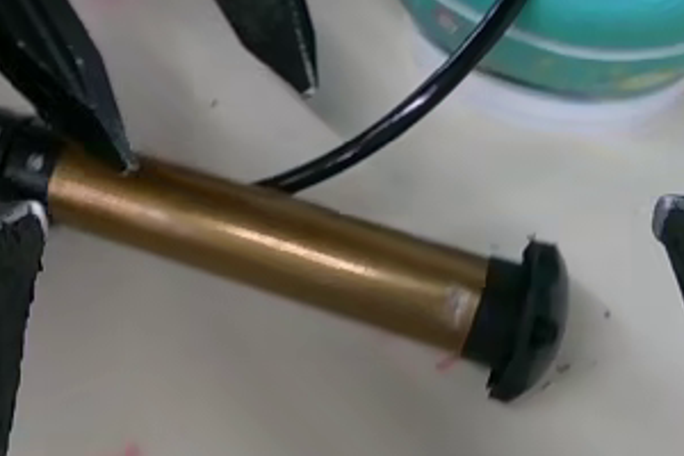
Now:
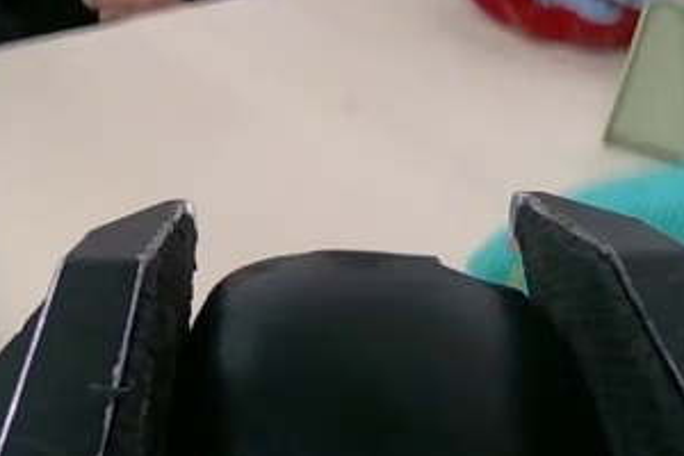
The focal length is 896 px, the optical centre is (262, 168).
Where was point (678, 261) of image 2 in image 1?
on the gripper
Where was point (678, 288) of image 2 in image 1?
on the gripper
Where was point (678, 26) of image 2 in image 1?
out of view
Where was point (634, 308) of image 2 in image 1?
on the gripper
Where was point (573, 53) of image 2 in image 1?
out of view
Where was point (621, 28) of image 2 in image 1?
out of view
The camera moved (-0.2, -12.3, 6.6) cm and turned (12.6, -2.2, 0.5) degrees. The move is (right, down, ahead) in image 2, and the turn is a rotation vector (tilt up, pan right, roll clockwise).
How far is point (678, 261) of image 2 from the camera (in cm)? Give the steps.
In image 1: it moves with the camera, so can't triangulate
Depth: about 7.2 cm
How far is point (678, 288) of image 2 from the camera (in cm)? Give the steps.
In image 1: it moves with the camera, so can't triangulate
Depth: about 6.9 cm
